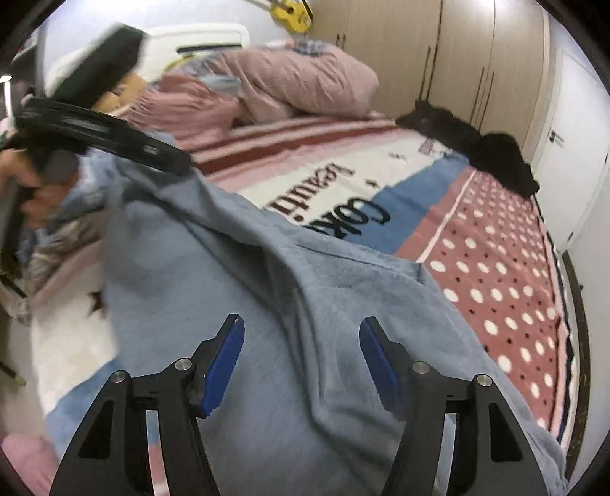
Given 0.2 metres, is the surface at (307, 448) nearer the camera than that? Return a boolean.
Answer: True
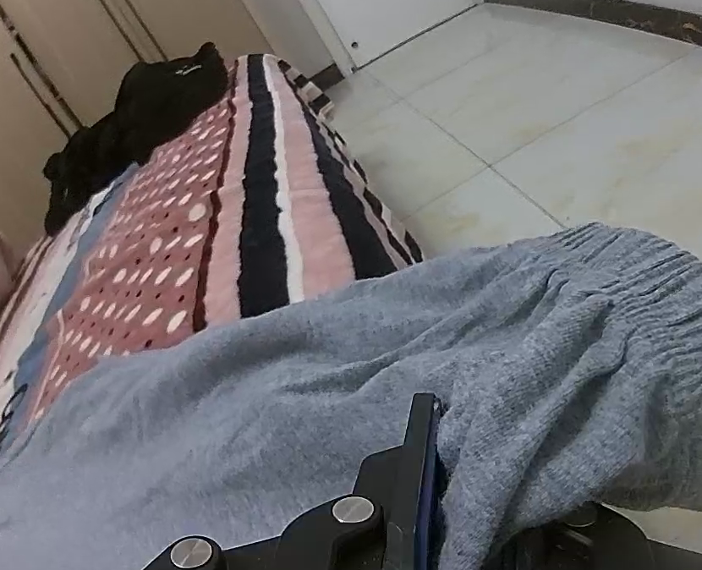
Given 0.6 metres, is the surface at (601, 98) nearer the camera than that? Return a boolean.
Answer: False
